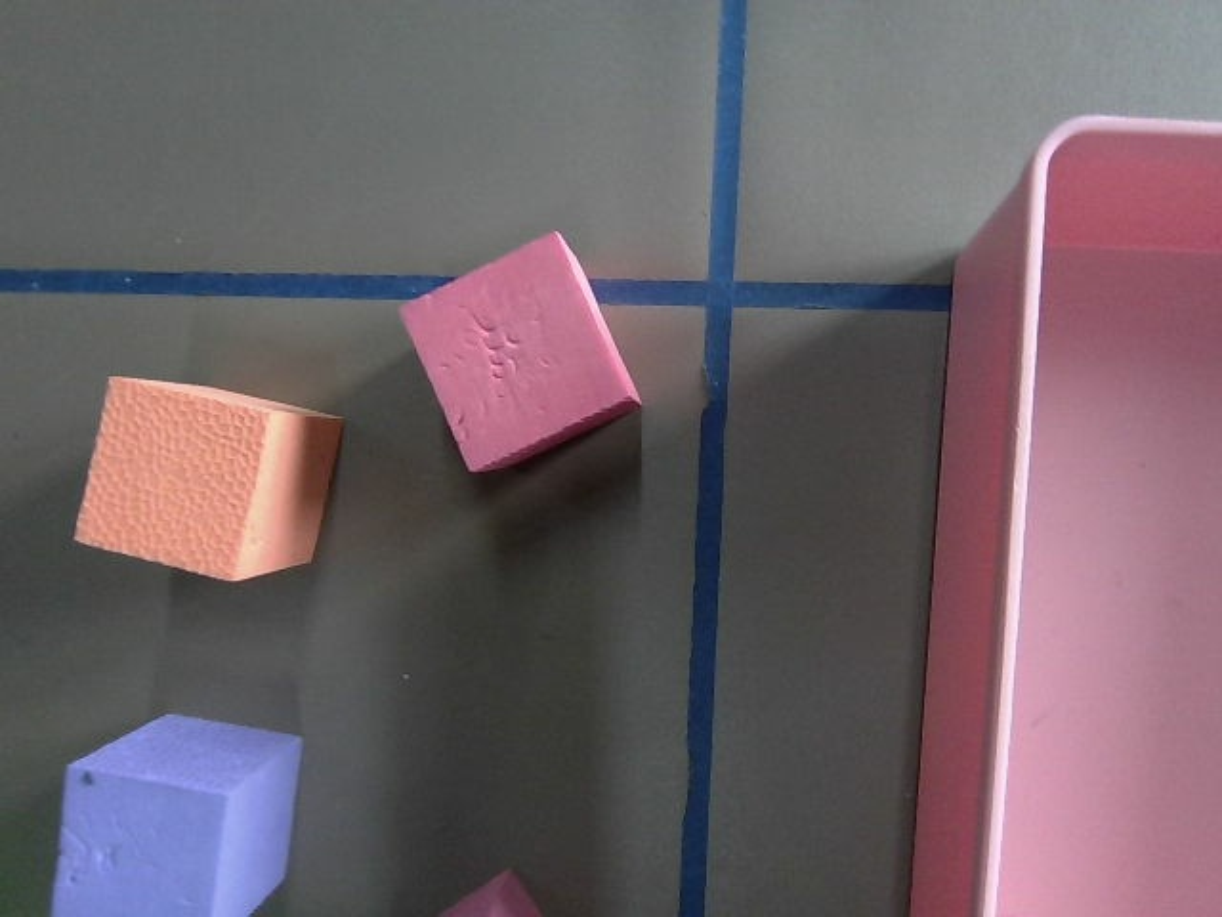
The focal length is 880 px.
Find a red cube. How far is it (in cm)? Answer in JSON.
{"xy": [520, 354], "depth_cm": 29.4}
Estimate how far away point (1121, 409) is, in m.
0.33
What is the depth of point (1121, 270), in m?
0.33
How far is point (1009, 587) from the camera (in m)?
0.24
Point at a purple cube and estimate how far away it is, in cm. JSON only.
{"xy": [172, 820], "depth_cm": 30.8}
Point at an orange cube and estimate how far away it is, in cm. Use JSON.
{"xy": [207, 476], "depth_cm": 30.2}
